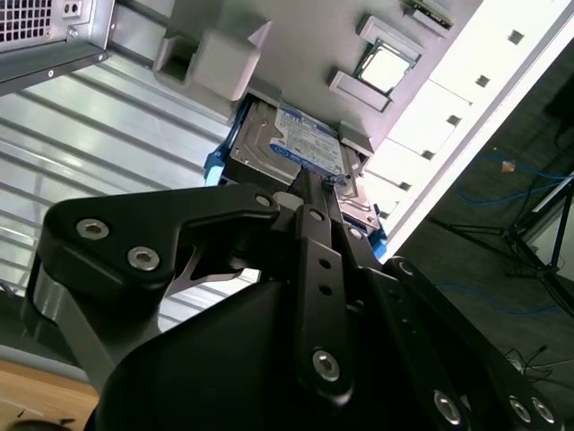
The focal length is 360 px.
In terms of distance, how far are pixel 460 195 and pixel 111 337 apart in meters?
1.383

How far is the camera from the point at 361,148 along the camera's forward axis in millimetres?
305

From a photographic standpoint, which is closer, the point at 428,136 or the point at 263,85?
the point at 263,85

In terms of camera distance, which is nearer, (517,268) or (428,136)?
(428,136)

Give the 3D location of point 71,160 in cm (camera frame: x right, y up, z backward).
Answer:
(-22.6, 5.6, -37.1)

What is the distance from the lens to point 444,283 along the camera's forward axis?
1.480 metres

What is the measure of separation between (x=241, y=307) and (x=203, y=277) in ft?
0.099

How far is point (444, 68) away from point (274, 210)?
27.3 cm

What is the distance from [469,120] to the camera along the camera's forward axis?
13.11 inches

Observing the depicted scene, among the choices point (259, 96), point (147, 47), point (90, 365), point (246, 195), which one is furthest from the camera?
point (147, 47)

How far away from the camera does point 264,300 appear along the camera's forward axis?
0.269 ft

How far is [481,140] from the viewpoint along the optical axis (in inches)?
13.45

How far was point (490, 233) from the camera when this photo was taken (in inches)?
49.11

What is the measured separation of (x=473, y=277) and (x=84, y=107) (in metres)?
1.518

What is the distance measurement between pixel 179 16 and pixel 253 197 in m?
0.250

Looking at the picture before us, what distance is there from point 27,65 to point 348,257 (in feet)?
0.794

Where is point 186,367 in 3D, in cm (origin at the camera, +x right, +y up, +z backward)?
(-1.7, -2.6, -5.9)

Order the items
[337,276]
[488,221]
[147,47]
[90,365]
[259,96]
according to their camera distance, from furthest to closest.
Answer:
[488,221], [147,47], [259,96], [337,276], [90,365]

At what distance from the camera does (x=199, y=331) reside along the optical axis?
0.067 m

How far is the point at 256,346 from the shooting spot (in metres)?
0.070

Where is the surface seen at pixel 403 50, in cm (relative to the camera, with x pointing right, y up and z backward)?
(9.6, 13.3, -28.8)

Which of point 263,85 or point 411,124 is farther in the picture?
point 411,124

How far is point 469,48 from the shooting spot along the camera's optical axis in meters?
0.300
